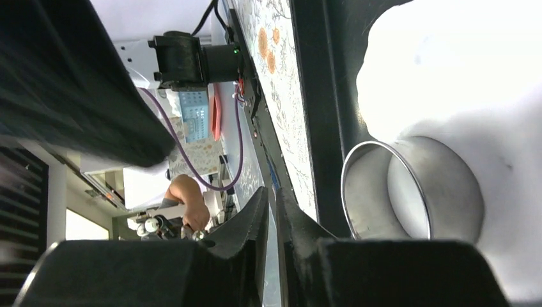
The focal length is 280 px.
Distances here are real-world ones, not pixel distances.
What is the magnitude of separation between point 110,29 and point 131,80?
72.7 centimetres

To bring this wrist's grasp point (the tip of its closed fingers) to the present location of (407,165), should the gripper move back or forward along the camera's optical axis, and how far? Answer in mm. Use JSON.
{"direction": "back", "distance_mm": 31}

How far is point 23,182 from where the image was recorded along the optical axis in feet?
11.068

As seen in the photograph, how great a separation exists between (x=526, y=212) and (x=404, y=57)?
92mm

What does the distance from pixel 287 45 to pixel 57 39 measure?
0.239 meters

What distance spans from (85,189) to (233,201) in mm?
4637

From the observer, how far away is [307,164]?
309 mm

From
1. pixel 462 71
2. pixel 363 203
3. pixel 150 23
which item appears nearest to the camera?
pixel 462 71

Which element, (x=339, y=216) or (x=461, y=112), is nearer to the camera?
(x=461, y=112)

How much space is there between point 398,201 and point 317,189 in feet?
0.271

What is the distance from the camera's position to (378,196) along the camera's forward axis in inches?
7.15

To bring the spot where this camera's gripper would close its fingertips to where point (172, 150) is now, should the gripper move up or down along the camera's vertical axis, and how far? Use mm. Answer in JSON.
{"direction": "up", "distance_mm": 21}

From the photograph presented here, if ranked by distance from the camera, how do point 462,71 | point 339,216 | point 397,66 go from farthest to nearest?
point 339,216
point 397,66
point 462,71

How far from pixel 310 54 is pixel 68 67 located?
178mm

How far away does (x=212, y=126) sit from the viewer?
0.993 meters

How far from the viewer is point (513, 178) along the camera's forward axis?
99 mm

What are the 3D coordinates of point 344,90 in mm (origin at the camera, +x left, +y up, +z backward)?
(-55, 52, -216)

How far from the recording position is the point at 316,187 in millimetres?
241

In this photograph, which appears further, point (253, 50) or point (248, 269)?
point (253, 50)

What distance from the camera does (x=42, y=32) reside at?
0.309 feet

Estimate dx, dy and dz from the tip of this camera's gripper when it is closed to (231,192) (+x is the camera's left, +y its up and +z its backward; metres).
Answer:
(0.133, -0.093, -0.722)

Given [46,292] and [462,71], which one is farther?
[462,71]

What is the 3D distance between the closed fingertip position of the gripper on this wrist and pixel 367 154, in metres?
0.062

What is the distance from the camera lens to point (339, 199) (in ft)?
0.792

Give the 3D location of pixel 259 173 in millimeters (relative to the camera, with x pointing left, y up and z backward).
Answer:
(27, -32, -519)

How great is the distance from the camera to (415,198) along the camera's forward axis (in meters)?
0.154

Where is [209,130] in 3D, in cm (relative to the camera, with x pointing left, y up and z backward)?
(22.1, 9.1, -94.9)
